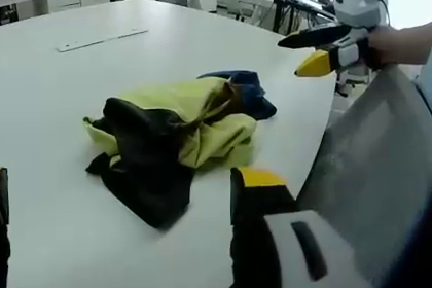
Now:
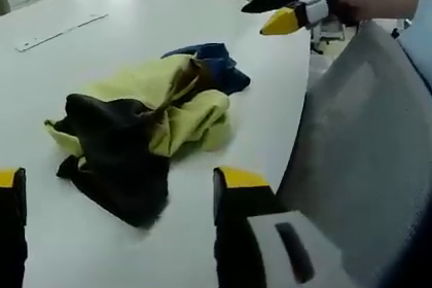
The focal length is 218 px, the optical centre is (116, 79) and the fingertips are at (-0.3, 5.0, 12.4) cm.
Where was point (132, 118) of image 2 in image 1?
[167, 126]
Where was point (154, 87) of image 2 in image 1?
[190, 103]
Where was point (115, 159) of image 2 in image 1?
[147, 162]
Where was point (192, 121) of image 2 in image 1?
[221, 139]
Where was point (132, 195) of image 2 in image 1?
[157, 198]
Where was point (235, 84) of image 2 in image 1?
[262, 112]
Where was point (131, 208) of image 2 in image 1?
[154, 209]
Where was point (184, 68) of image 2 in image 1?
[218, 90]
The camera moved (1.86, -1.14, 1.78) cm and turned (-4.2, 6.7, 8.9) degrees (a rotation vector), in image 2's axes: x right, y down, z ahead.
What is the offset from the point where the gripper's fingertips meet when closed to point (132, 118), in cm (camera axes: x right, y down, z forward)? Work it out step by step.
In image 1: (167, 126)
Lens distortion: too large to triangulate
Estimated depth ≈ 21.2 cm
Right of the camera = (x − centre x) × depth ÷ focal length = (132 − 116) × 21.2 ÷ 218 = 1.6 cm
Down from the camera = (y − centre y) × depth ÷ focal length = (118 − 79) × 21.2 ÷ 218 = 3.8 cm
Offset = (right, down, depth) − fingertips = (1.6, 3.8, 21.2) − (-0.3, 5.0, 12.4) = (1.9, -1.2, 8.8) cm
If I closed now, would that point be between the fingertips? no
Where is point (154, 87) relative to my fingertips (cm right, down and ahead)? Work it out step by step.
In image 1: (190, 103)
Lens distortion: too large to triangulate
Estimated depth ≈ 26.3 cm
Right of the camera = (x − centre x) × depth ÷ focal length = (154 − 116) × 26.3 ÷ 218 = 4.6 cm
Down from the camera = (y − centre y) × depth ÷ focal length = (87 − 79) × 26.3 ÷ 218 = 1.0 cm
Offset = (right, down, depth) − fingertips = (4.6, 1.0, 26.3) − (-0.3, 5.0, 12.4) = (4.9, -4.0, 13.9) cm
If I closed now, would that point be between the fingertips? no
